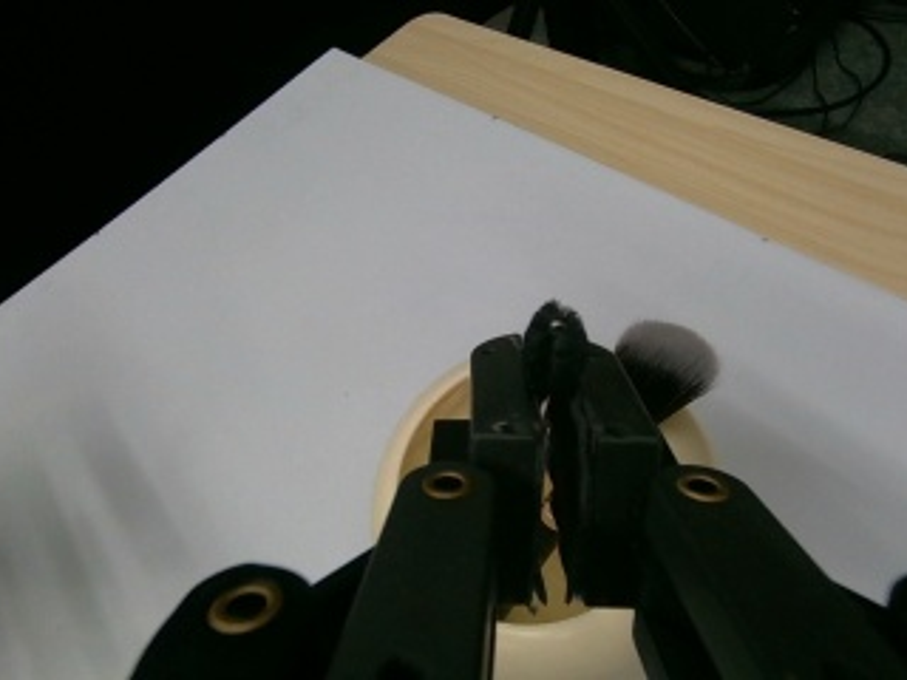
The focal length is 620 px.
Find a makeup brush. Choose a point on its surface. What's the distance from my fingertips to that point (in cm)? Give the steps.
Where the fingertips would meet: pixel (524, 375), depth ≈ 11.2 cm
Makeup brush: pixel (664, 355), depth ≈ 15.2 cm
Ahead = object depth - fingertip depth = 15.2 - 11.2 = 4.0 cm
Right of the fingertips ≈ 3.8 cm
Down from the fingertips ≈ -0.3 cm
Total distance = √(ahead² + right² + down²) = √(4.0² + 3.8² + (-0.3)²) = 5.5 cm
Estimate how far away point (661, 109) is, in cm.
41.5
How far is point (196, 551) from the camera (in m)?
0.303
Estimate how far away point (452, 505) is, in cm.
6.6
